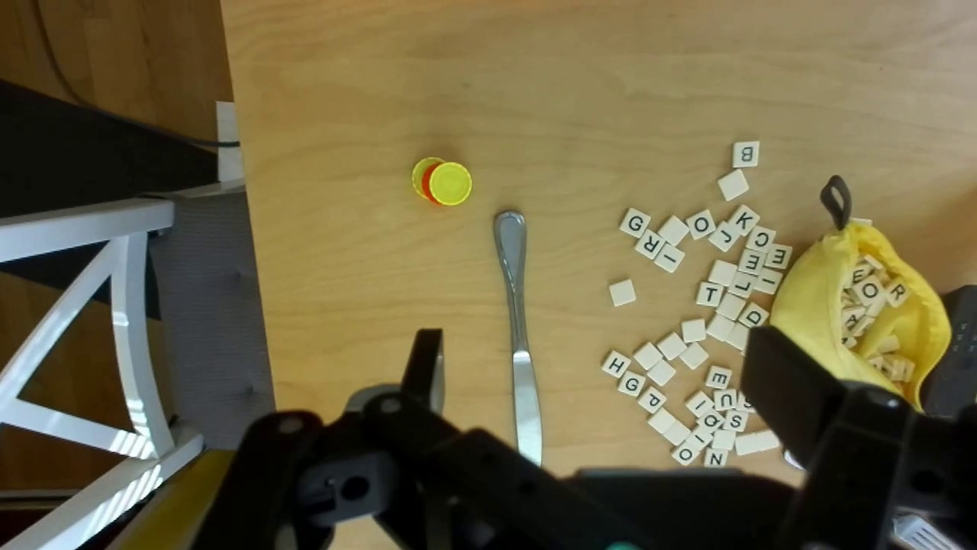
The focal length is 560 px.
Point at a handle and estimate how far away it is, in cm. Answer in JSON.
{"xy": [510, 222], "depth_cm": 44.0}
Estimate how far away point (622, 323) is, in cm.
46.8
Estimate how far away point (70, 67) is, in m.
1.116
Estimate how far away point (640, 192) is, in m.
0.439
